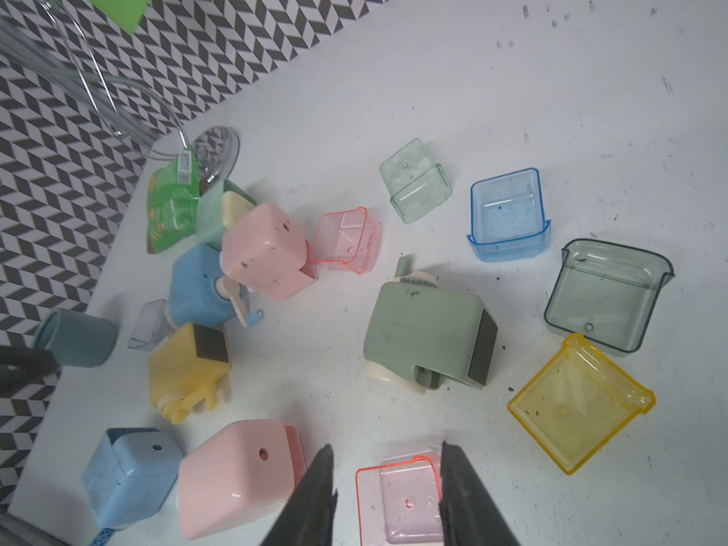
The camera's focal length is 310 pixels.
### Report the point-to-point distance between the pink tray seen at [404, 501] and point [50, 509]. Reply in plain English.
Roughly 51.1 cm.

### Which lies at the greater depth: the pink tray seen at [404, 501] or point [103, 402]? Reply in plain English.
Point [103, 402] is farther.

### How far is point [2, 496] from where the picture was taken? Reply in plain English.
46.6 cm, roughly.

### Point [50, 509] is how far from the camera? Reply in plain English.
Depth: 40.1 cm.

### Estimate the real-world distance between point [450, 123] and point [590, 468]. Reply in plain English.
Somewhere around 28.5 cm.

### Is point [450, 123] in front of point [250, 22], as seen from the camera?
Yep.

